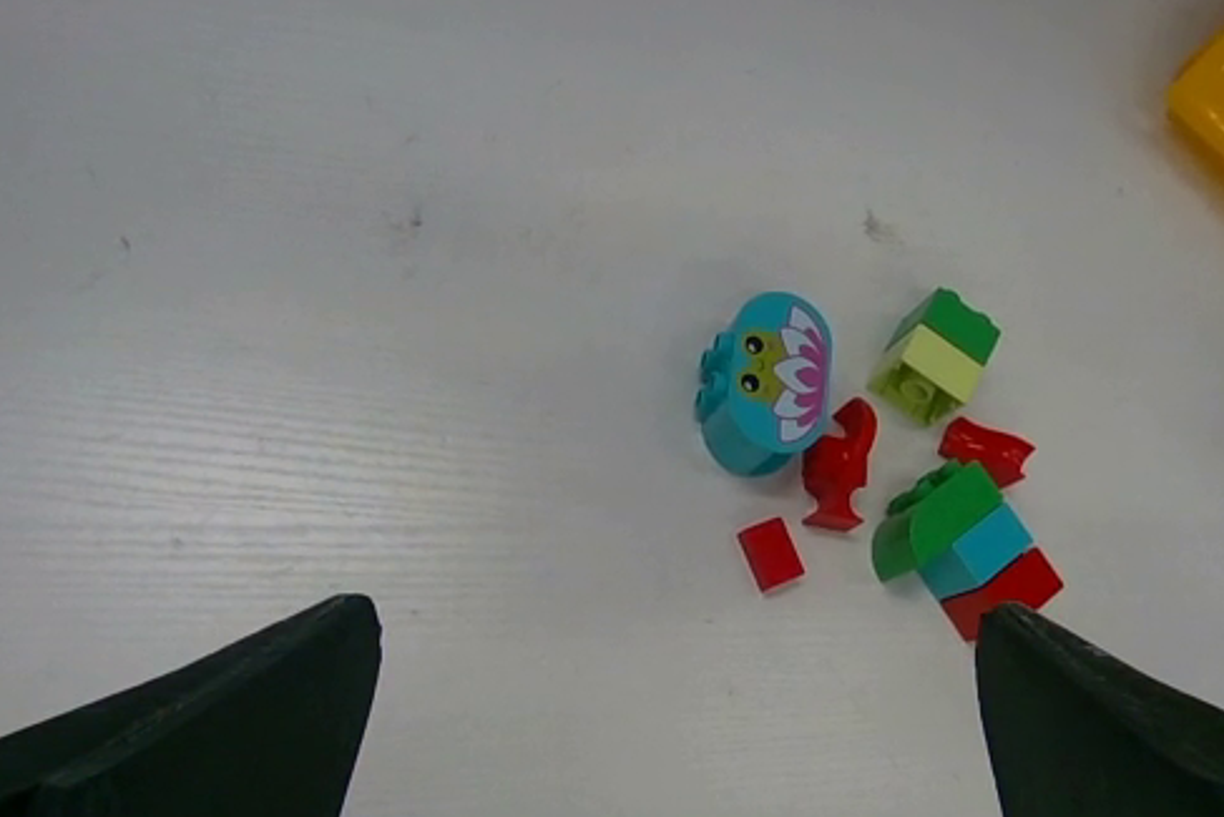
Query: what is distance of the red lego @ (x=835, y=461) to the camera
[mm]
Result: 366 mm
Query: Tell me the width of the green lego @ (x=943, y=506) in the real world. [mm]
Result: 26 mm
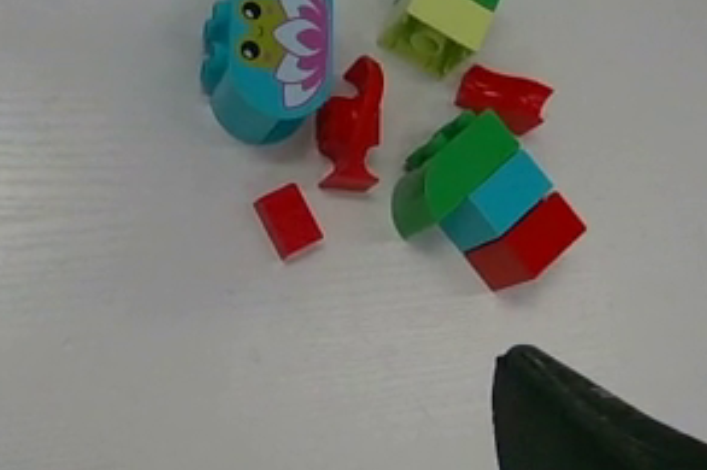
Query: what is distance of the green brick @ (x=469, y=150) to the camera
[mm]
Result: 343 mm
Query: Tell me the width of the green brick @ (x=469, y=150) in the real world. [mm]
Result: 26 mm
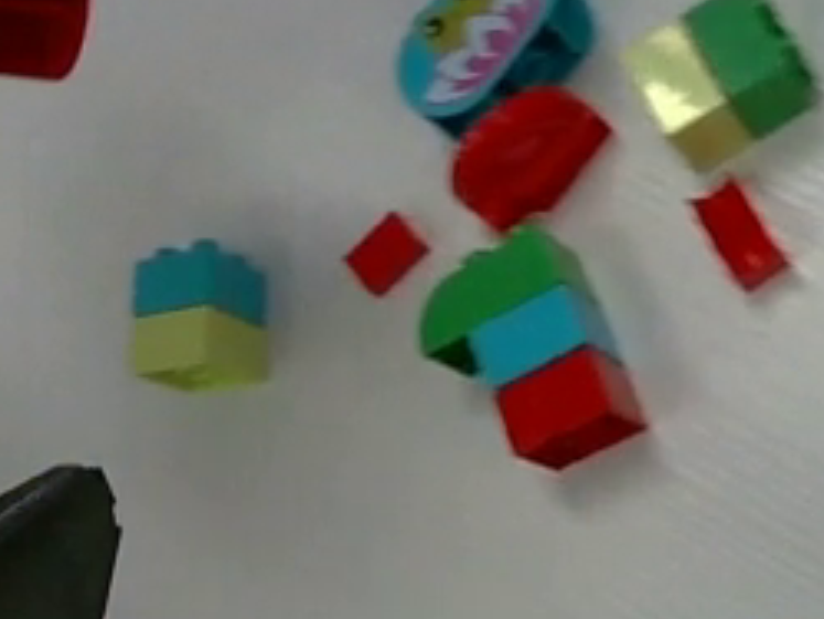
Query: what is distance of the pale yellow-green square plastic brick @ (x=200, y=349) to the camera
[mm]
Result: 410 mm
